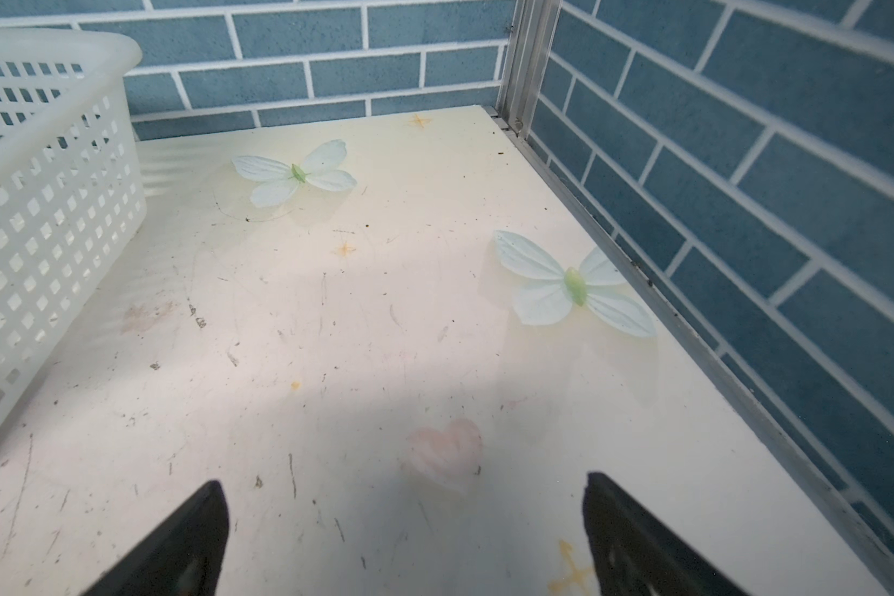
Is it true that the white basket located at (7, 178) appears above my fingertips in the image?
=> yes
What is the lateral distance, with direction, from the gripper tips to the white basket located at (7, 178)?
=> 16.5 cm left
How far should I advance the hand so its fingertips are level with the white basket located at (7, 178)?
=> ~9.2 cm
